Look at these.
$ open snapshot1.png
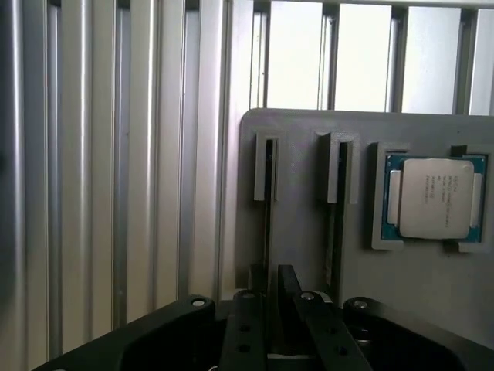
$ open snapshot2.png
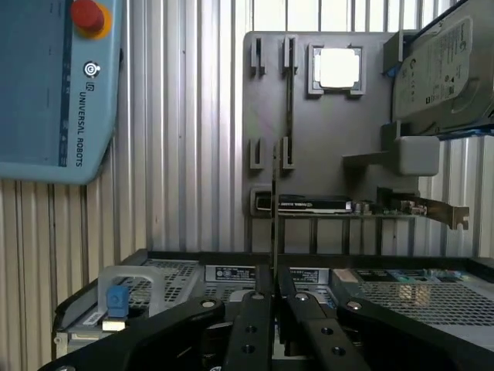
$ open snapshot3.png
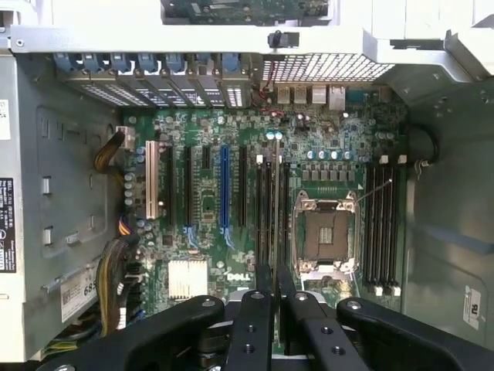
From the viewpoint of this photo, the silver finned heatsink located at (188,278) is 350 mm away.
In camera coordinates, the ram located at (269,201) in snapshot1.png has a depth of 154 mm.
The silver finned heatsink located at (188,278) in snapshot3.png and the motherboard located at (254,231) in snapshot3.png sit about 94 mm from each other.
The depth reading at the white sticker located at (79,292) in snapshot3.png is 277 mm.
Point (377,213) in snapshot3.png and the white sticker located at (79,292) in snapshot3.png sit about 319 mm from each other.
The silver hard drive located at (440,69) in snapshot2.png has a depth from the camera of 261 mm.
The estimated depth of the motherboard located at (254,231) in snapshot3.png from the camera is 349 mm.
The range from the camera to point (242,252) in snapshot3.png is 351 mm.
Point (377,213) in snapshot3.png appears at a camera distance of 346 mm.
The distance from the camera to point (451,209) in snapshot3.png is 278 mm.
